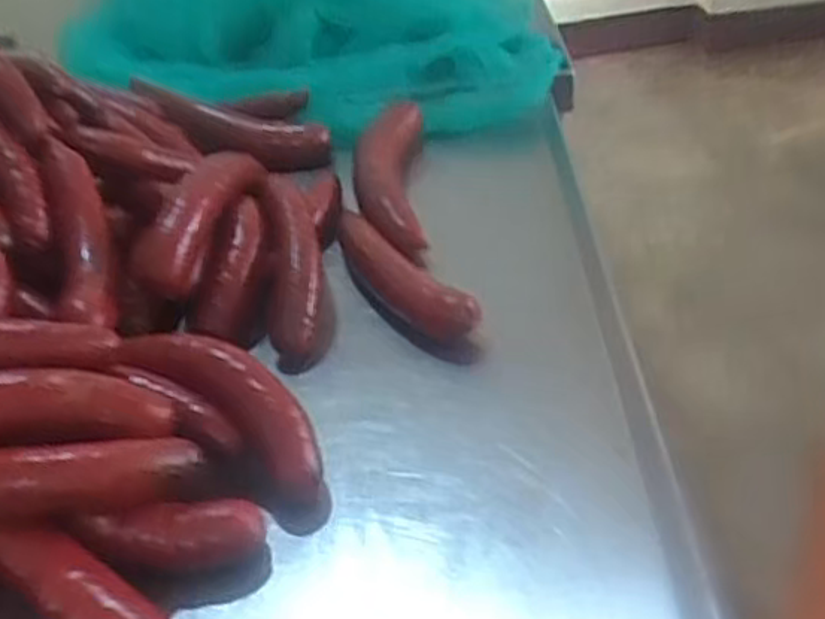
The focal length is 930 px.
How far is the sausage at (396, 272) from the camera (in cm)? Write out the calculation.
Opposite edges: (339, 225), (477, 327)
Real size: about 13.8 cm
Size in the image = sqrt((477 - 339)^2 + (327 - 225)^2) = 172 px
Distance from the camera = focal length * real size / size in the image = 930 * 13.8 / 172 = 74.6 cm
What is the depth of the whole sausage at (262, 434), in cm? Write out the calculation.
Opposite edges: (138, 336), (322, 526)
Real size: about 16.7 cm
Size in the image = sqrt((322 - 138)^2 + (526 - 336)^2) = 264 px
Distance from the camera = focal length * real size / size in the image = 930 * 16.7 / 264 = 58.8 cm
